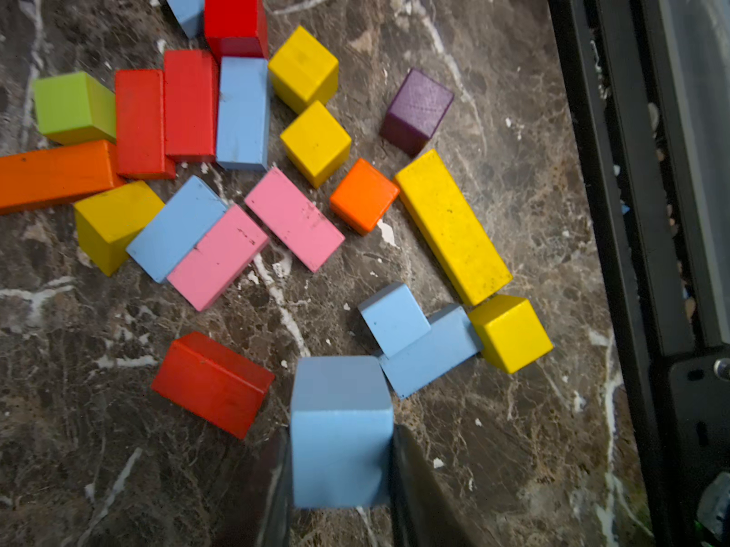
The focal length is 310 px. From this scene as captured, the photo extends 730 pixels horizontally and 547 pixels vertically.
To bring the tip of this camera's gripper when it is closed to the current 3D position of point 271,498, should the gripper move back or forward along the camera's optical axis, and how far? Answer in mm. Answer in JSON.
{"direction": "back", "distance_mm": 29}

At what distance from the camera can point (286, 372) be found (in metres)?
0.198

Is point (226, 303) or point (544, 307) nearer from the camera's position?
point (226, 303)

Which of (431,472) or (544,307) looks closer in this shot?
(431,472)

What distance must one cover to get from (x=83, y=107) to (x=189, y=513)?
9.45 inches

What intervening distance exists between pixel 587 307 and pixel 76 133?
1.082 feet

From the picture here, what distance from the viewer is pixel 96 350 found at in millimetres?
183

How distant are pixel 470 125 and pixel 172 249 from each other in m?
0.203

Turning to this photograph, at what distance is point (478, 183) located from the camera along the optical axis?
0.210 metres

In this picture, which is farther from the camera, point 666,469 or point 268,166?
point 666,469

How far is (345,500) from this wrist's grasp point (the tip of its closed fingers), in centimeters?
1.5

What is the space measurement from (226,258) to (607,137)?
256mm

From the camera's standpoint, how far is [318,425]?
84mm

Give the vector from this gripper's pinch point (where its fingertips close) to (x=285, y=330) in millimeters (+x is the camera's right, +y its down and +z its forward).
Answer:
(-43, -13, 101)

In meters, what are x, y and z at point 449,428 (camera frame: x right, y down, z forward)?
(0.053, 0.095, 0.210)

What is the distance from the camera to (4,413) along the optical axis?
0.581 ft

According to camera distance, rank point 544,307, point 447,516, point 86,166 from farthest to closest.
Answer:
point 544,307
point 86,166
point 447,516

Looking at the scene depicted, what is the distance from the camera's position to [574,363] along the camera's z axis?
0.219 meters

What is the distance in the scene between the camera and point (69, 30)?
17.7cm

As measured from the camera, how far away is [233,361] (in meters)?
0.179

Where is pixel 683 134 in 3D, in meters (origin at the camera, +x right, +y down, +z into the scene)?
(0.206, -0.086, 0.222)

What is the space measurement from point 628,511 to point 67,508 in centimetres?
36.7

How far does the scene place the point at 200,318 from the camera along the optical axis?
0.190 meters

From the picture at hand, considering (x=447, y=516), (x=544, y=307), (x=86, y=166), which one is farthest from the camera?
(x=544, y=307)

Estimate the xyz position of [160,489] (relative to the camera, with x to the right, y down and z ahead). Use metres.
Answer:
(-0.134, 0.132, 0.190)

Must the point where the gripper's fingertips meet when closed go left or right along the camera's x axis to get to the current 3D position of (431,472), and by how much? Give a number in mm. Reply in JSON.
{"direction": "right", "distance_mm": 25}

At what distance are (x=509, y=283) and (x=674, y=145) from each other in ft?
0.452
